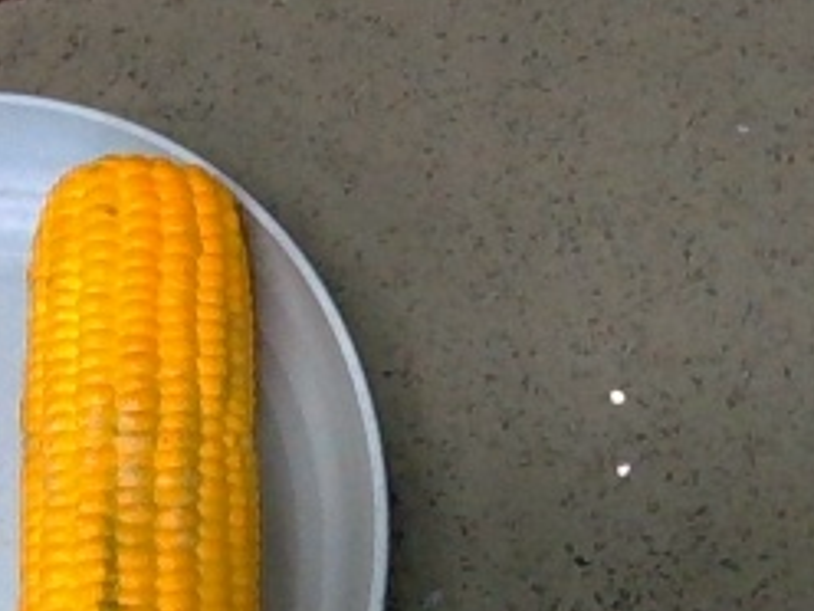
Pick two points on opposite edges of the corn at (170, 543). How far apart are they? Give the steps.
Actual size ~ 4.5 cm
Opposite edges: (21, 543), (257, 543)
Apparent size = 257 - 21 = 236 px
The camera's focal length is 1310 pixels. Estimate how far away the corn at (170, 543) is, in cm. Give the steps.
Distance = focal length * actual size / apparent size = 1310 * 4.5 / 236 = 25.0 cm
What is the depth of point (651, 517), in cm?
28.9
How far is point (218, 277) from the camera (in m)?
0.28
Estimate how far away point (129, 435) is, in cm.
25.3
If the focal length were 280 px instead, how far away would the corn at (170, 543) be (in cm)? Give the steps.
Distance = focal length * actual size / apparent size = 280 * 4.5 / 236 = 5.3 cm
